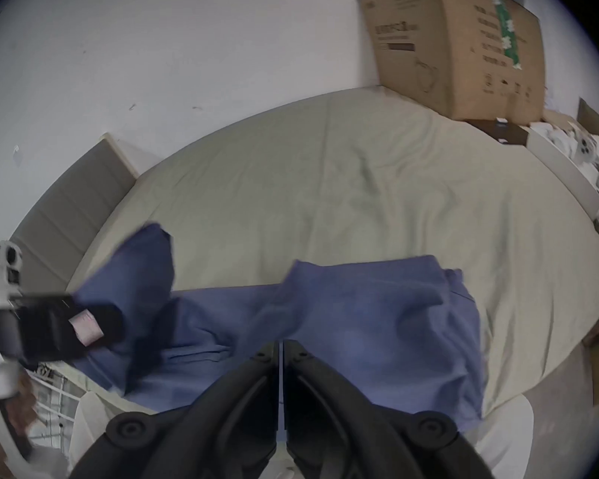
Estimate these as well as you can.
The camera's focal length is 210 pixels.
i need the depth for point (318, 411)
Answer in mm.
=> The camera depth at point (318, 411) is 57 mm.
Does point (357, 214) sit beyond the 400 mm mark from the camera? Reply YES or NO.
=> NO
Point (368, 189) and point (420, 347): which is further from the camera?
=> Depth comparison of point (368, 189) and point (420, 347): the farther is point (368, 189).
Based on this photo, what's the distance between point (318, 411) and point (104, 189)? Answer in mm.
=> Measured point to point, point (318, 411) and point (104, 189) are 1313 mm apart.
How far apart are point (368, 189) and point (263, 237) in real space, point to point? Answer in mm.
=> The direct distance between point (368, 189) and point (263, 237) works out to 184 mm.
From the camera, how far is point (104, 189)? Answer in mm.
=> In this image, the depth of point (104, 189) is roughly 784 mm.
What's the depth to point (370, 291)? Answer in mm.
=> Along the camera's viewing axis, point (370, 291) is 204 mm out.
